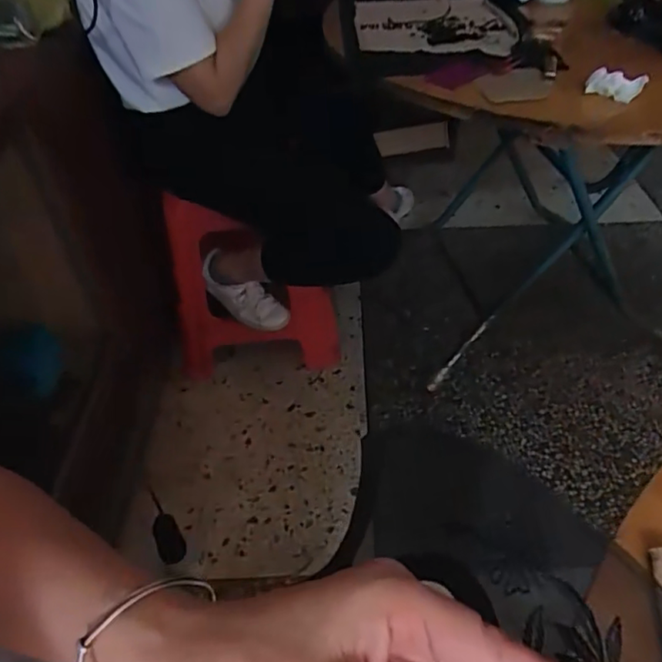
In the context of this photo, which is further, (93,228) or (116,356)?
(116,356)

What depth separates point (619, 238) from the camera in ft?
5.70

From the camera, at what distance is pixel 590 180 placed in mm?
1198

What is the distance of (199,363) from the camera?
4.468 feet

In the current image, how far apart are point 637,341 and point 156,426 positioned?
3.804ft

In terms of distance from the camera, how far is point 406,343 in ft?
5.05

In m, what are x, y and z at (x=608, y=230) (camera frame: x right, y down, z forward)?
(0.898, -0.325, 1.781)

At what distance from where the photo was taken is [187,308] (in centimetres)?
130.5

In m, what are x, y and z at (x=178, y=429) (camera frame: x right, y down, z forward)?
(-0.342, 0.223, 1.290)

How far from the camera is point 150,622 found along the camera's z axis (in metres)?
0.21

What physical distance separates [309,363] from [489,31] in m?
0.87

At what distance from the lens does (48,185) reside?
3.084ft

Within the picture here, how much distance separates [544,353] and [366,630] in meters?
1.34

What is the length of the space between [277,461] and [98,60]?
844mm

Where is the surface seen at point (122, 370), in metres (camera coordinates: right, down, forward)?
(-0.444, 0.084, 1.221)

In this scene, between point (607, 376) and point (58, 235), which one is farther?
point (607, 376)

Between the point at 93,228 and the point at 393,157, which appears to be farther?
the point at 393,157

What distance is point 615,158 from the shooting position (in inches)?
45.71

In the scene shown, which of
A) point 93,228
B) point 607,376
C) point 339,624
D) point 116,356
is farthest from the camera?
point 607,376

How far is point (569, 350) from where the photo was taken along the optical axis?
4.585 feet

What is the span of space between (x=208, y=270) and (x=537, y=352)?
0.84 metres

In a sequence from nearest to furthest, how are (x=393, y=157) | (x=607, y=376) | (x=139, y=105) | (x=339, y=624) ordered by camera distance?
1. (x=339, y=624)
2. (x=139, y=105)
3. (x=607, y=376)
4. (x=393, y=157)

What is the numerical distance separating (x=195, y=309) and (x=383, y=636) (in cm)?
118.1
